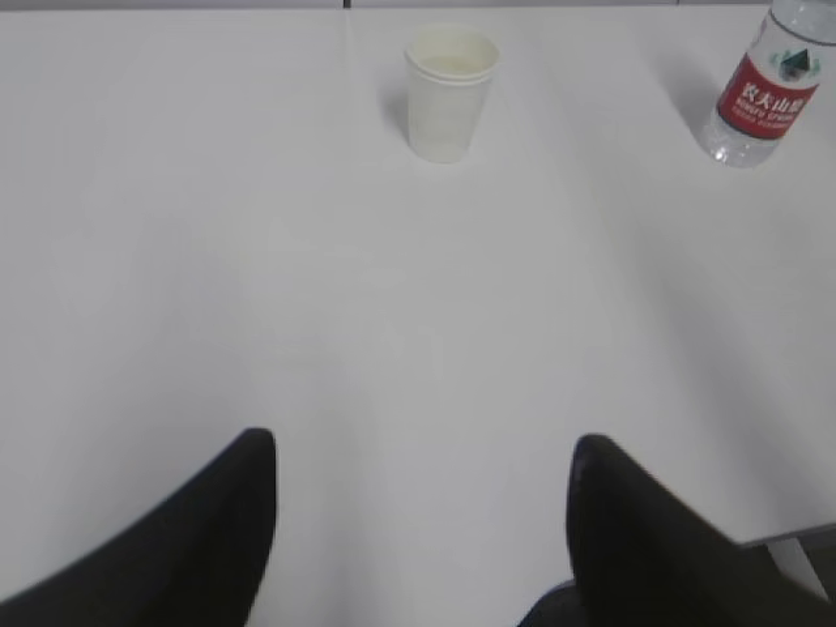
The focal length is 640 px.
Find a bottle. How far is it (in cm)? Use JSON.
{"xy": [766, 94], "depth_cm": 50.5}
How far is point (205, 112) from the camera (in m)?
0.54
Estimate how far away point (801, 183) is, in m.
0.56
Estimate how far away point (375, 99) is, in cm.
57.9
